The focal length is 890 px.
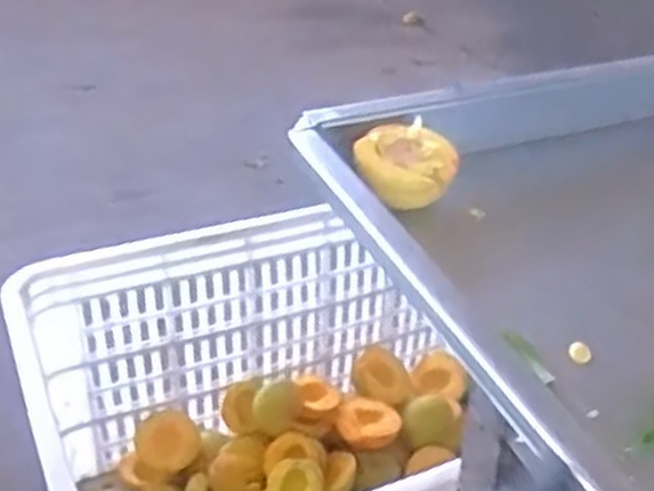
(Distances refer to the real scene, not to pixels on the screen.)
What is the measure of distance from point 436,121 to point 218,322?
0.318m

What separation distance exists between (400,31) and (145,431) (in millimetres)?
1272

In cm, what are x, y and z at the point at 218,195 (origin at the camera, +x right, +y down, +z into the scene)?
(-16.9, -7.8, 142.5)

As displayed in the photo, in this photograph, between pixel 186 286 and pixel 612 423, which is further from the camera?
pixel 186 286

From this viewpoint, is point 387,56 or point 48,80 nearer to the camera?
point 48,80

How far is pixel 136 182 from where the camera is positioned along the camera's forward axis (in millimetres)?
1410

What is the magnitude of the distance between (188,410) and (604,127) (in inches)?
19.66

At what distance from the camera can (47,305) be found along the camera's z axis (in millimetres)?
788

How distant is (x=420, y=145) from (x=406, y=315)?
37.7cm

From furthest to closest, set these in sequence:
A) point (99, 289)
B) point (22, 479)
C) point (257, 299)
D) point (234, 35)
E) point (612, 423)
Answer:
1. point (234, 35)
2. point (22, 479)
3. point (257, 299)
4. point (99, 289)
5. point (612, 423)

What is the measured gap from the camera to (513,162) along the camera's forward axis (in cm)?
74.6

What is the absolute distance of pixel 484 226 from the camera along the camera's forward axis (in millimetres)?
643

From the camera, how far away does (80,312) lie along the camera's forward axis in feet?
2.677

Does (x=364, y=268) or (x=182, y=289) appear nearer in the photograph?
(x=182, y=289)

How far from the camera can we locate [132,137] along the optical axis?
4.872 feet

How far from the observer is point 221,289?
2.860ft

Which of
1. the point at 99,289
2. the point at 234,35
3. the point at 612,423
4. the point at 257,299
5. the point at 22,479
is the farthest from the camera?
the point at 234,35

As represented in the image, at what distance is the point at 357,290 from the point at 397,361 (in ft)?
0.334

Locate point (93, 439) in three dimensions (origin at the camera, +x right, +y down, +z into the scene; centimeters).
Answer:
(-22.8, 19.0, 89.6)

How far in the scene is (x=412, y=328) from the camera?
39.83 inches

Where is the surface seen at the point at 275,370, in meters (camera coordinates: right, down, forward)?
(-0.053, 0.132, 0.950)

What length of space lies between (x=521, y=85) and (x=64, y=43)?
113.7cm

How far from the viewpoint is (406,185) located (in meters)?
0.637
